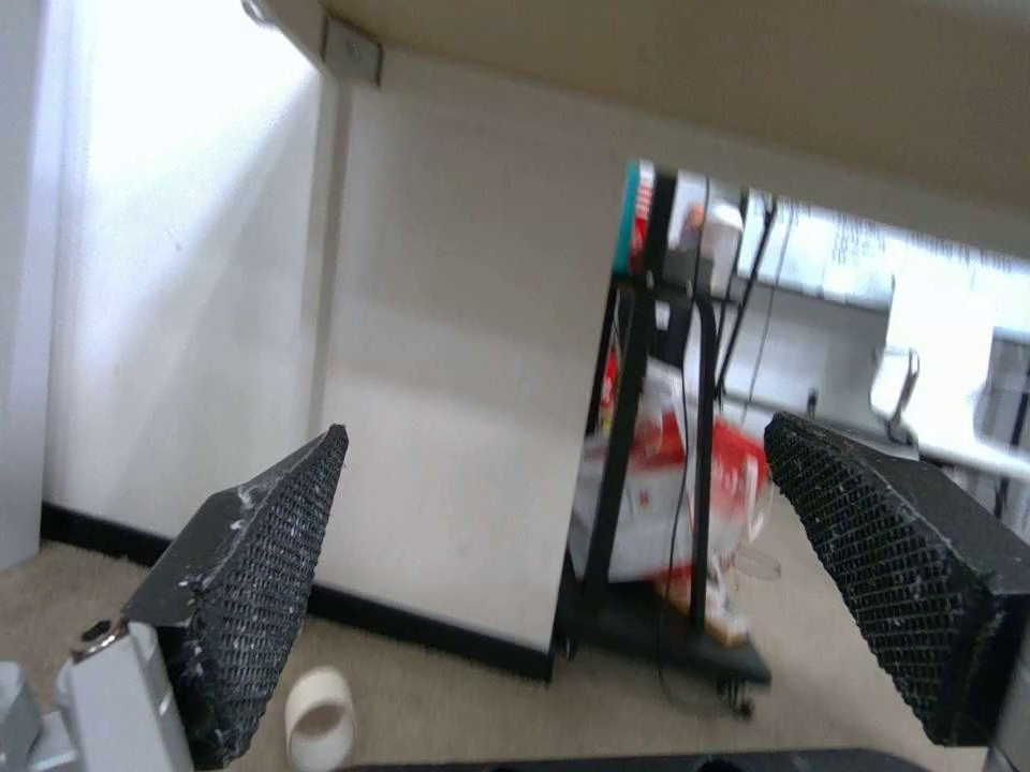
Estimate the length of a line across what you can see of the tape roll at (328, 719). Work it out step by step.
Real size ≈ 7.8 cm
Edge pixels: (286, 721), (354, 718)
Apparent size = √((354 - 286)² + (721 - 718)²) = 68 px
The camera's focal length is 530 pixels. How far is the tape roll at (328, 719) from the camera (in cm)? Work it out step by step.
Depth = focal length × real size / apparent size = 530 × 7.8 / 68 = 60.8 cm
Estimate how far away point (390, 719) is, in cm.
73.4
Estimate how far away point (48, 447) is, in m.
0.864
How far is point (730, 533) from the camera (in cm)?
115.9
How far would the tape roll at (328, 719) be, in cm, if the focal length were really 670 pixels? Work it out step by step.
Depth = focal length × real size / apparent size = 670 × 7.8 / 68 = 76.9 cm
